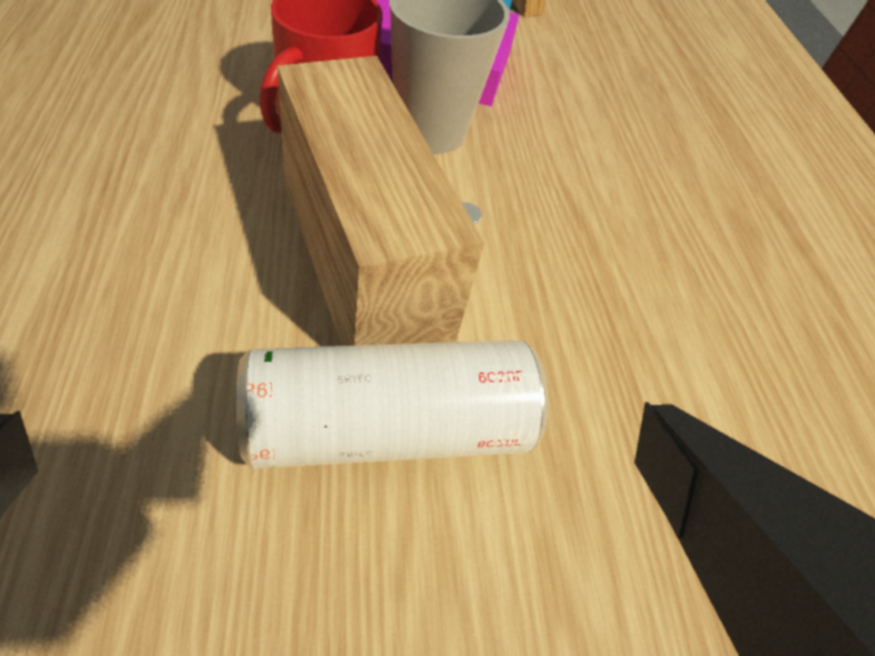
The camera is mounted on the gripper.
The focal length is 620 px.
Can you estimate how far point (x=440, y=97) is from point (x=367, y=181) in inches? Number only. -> 6
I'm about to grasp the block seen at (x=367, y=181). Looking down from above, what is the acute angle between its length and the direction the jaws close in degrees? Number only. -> 72
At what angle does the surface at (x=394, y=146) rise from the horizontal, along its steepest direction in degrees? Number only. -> 0
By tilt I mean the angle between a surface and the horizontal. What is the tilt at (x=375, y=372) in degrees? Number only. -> 1
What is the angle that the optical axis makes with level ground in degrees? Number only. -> 52
